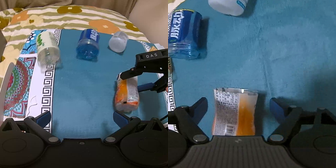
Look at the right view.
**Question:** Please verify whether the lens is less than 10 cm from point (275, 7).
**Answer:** No.

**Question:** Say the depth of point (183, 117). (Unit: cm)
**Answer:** 7.7 cm.

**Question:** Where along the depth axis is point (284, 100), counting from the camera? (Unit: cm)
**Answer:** 17.9 cm.

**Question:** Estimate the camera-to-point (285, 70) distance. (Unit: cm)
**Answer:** 17.7 cm.

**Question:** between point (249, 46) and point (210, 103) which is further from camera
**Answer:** Point (210, 103).

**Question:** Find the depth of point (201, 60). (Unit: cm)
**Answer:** 23.4 cm.

